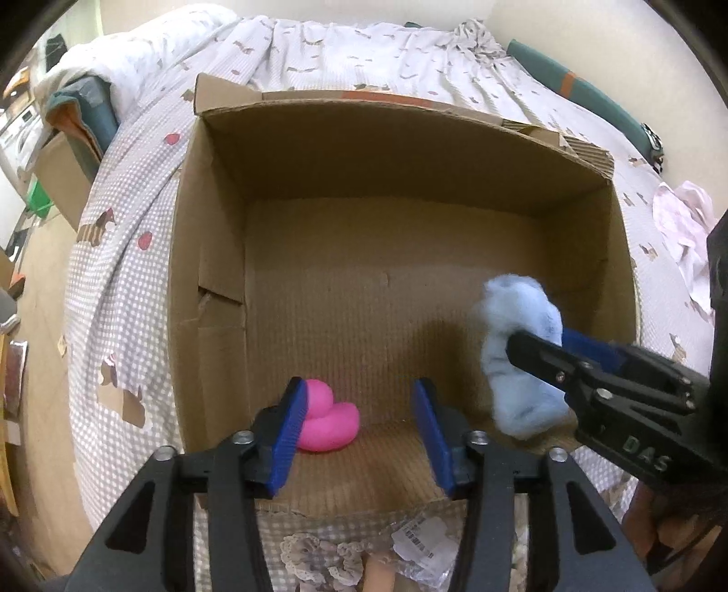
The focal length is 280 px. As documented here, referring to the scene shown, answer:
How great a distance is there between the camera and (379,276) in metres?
0.207

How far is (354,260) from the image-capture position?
0.674ft

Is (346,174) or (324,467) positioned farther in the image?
(346,174)

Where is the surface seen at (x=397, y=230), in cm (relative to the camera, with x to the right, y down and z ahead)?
(2.9, -6.3, 21.2)

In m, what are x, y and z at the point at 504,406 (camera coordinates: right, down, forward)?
(0.090, 0.060, 0.151)

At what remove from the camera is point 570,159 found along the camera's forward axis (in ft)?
0.422

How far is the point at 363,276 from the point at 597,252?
199mm

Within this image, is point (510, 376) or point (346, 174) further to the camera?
point (346, 174)

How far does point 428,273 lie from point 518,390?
0.111 m

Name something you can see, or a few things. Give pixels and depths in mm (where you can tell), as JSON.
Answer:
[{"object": "pink rubber duck", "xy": [330, 421], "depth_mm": 160}, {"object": "pink cloth", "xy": [683, 223]}, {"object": "open cardboard box", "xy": [214, 292], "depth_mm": 133}]

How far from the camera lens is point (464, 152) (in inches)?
5.66

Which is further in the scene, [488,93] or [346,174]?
[488,93]

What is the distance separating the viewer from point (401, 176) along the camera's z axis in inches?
6.99

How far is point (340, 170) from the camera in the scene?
0.167 m

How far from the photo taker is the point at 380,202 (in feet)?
0.694

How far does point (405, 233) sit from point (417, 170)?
0.056 metres

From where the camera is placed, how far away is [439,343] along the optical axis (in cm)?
20.7

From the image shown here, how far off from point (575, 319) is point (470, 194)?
14.6cm
